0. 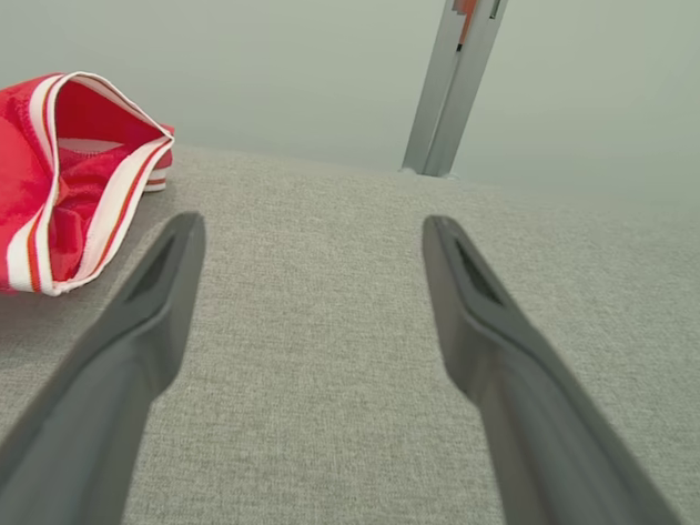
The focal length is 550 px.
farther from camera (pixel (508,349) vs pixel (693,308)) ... pixel (693,308)
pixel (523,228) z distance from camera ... 422 mm
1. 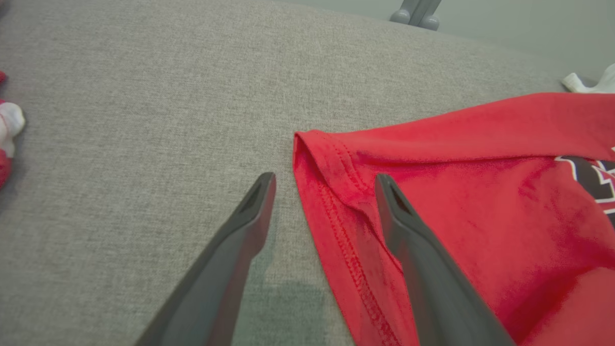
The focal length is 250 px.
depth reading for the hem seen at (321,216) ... 127 mm
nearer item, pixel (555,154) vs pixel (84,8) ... pixel (555,154)
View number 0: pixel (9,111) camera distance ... 264 mm
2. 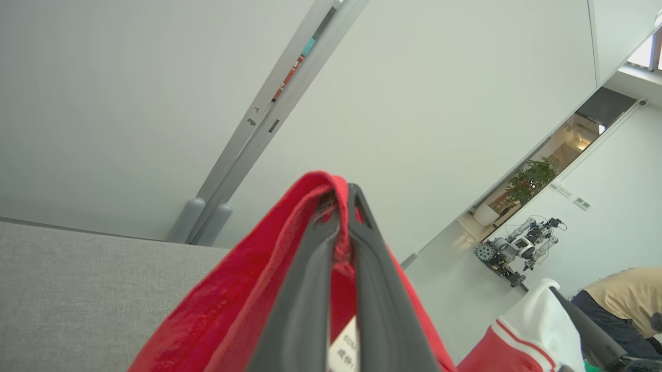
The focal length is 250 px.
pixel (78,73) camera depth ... 368 mm
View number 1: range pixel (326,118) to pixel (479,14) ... 552 mm
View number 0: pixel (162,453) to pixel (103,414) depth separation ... 146 mm
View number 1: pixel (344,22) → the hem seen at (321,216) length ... 187 mm
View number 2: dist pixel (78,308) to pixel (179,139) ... 348 mm
